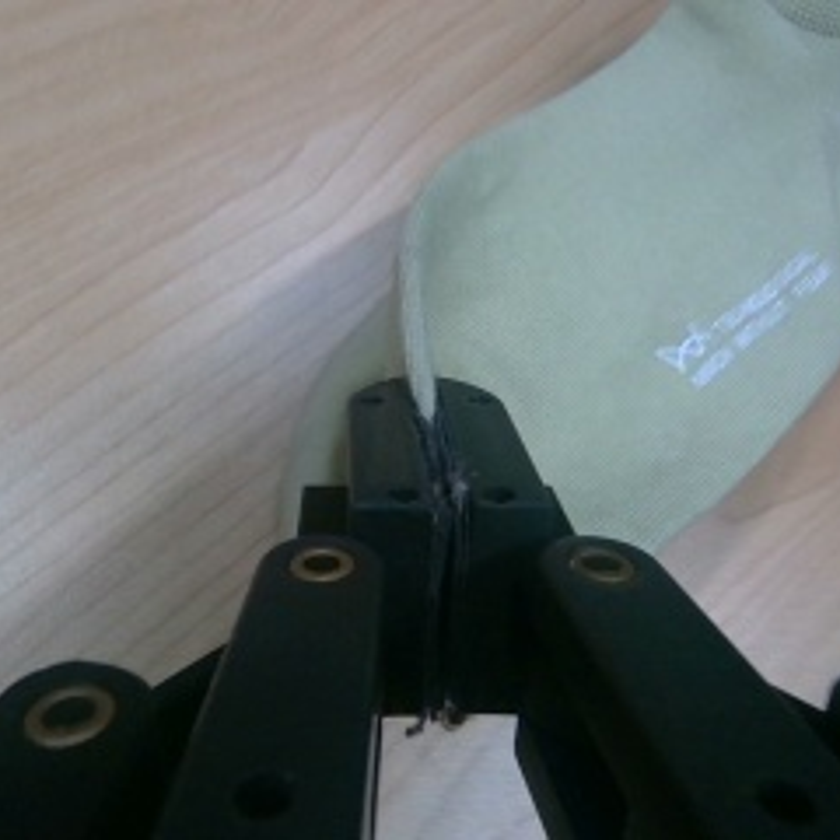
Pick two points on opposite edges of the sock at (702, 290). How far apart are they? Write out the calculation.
True size ≈ 7.2 cm
Edges: (543, 107), (803, 405)
Size in the image = √((803 − 543)² + (405 − 107)²) = 395 px
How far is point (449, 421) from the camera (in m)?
0.10
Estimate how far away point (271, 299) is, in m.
0.17
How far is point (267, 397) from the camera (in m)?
0.16
